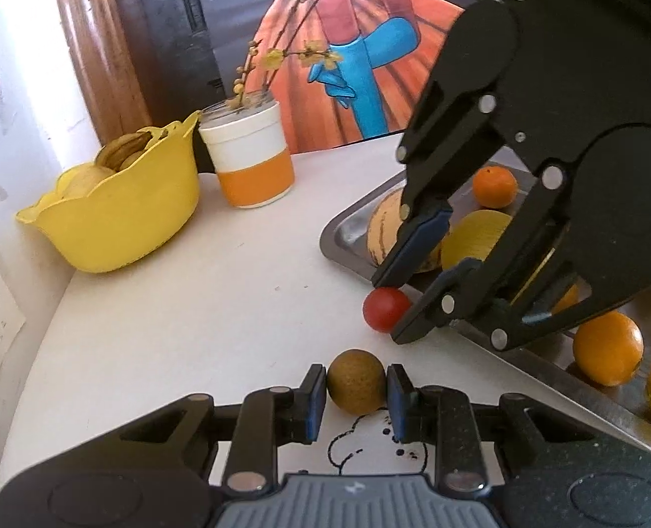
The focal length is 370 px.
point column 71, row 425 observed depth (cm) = 18
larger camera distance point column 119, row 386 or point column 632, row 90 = point column 119, row 386
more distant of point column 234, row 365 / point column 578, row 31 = point column 234, row 365
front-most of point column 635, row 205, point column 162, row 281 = point column 635, row 205
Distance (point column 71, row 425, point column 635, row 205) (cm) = 29
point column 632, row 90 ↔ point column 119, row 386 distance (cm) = 28
